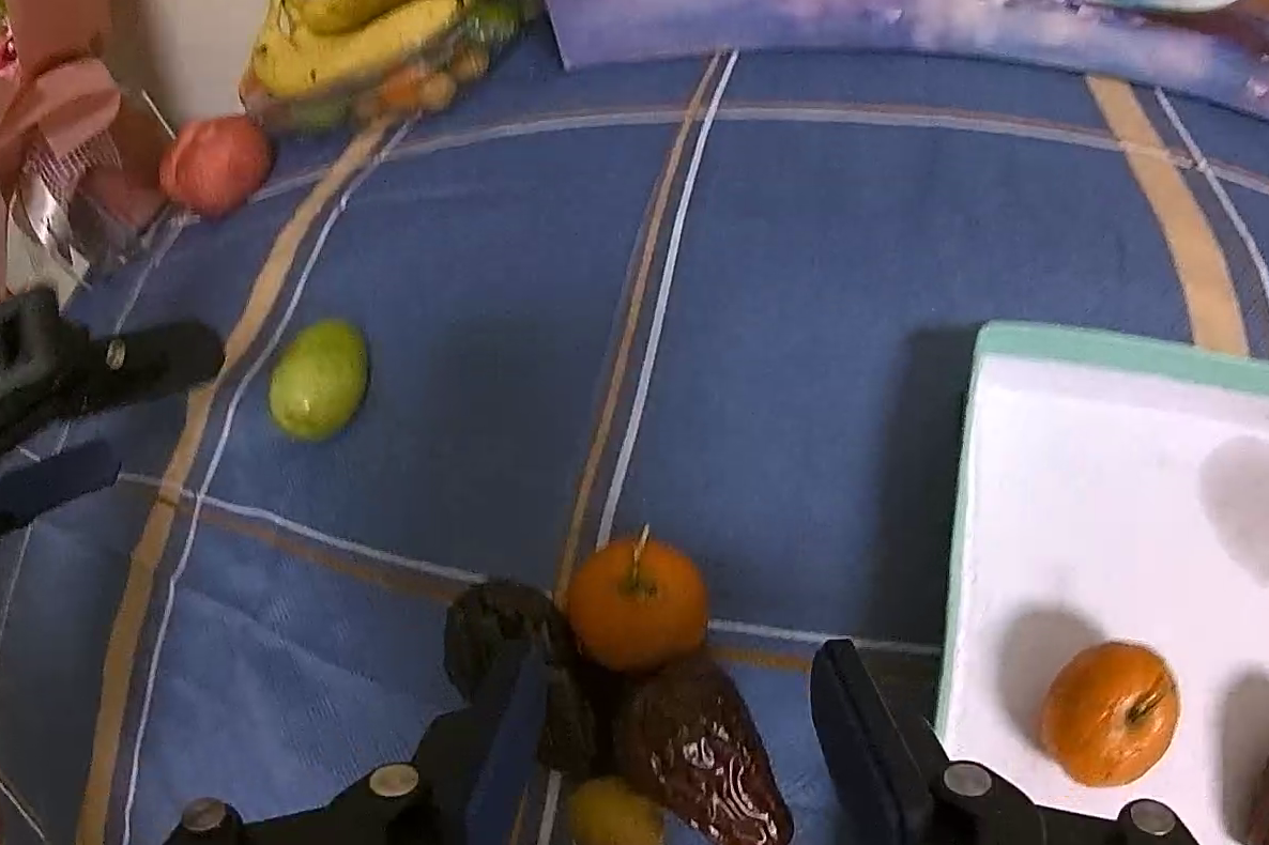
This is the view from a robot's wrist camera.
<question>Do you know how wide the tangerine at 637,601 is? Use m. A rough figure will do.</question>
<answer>0.03 meters</answer>
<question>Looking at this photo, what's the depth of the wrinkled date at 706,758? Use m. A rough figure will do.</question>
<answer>0.14 meters</answer>
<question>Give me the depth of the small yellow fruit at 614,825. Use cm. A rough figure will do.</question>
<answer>14 centimeters</answer>
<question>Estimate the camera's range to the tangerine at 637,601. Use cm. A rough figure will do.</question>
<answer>15 centimeters</answer>
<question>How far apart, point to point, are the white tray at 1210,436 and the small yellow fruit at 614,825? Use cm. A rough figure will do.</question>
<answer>21 centimeters</answer>
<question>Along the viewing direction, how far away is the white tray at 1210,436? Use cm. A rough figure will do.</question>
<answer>16 centimeters</answer>
